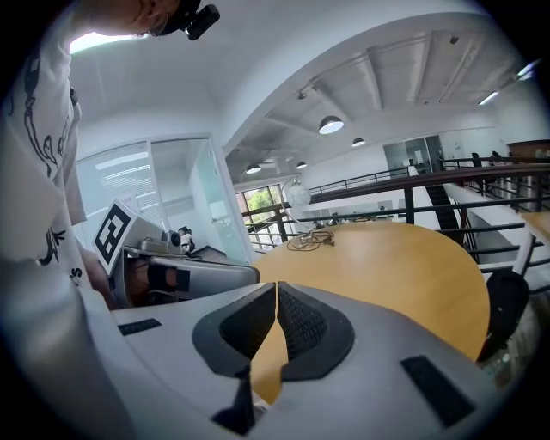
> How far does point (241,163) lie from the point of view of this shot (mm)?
about 4579 millimeters
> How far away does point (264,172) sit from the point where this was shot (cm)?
about 532.6 centimeters
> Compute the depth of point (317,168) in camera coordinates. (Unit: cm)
about 603.6 centimeters
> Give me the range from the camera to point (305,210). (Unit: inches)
about 253.8 inches
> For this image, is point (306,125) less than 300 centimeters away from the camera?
no
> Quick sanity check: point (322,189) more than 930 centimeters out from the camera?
no
